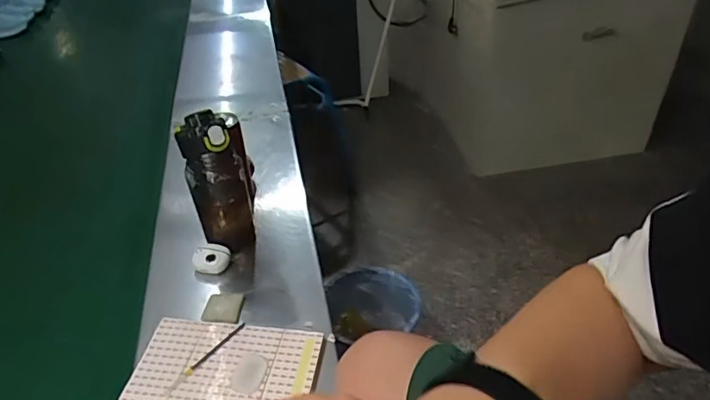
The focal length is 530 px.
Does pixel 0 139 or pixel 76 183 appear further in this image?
pixel 0 139

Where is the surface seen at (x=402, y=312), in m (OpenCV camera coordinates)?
(0.119, 0.280, 1.324)

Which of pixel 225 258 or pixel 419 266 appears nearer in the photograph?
pixel 225 258

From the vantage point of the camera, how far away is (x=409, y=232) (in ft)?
6.25

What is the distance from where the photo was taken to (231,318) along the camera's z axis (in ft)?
2.21

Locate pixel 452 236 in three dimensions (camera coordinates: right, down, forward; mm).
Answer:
(342, 128, 1858)

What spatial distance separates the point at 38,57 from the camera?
162.7 centimetres

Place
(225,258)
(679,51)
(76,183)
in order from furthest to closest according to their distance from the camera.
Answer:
(679,51)
(76,183)
(225,258)

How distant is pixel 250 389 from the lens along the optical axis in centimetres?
59.3

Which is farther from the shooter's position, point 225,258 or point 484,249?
point 484,249

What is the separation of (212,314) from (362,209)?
1.31 meters

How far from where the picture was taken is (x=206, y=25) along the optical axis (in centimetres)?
195.4

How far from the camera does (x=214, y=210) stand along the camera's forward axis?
2.477 ft

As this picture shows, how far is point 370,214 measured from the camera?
1.97m

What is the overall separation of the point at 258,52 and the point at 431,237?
88.9cm

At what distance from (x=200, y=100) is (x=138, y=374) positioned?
163.1 cm

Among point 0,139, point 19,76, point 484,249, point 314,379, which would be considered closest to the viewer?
point 314,379

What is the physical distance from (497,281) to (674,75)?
148.0 centimetres

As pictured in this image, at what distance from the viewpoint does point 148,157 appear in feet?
3.40

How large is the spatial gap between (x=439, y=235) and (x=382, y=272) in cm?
51.3

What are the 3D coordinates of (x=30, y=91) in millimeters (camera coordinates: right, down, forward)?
(-944, -315, 1545)

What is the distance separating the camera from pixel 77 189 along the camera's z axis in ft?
3.60

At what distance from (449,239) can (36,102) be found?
4.459ft
